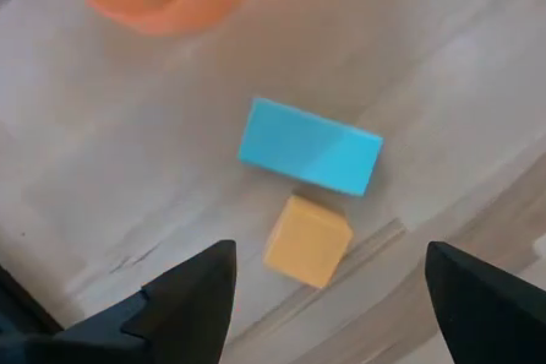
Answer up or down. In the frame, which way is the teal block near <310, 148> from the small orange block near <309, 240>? up
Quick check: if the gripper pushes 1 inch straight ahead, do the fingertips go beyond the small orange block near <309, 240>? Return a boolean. false
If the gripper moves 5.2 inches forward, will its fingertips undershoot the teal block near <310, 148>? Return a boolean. false
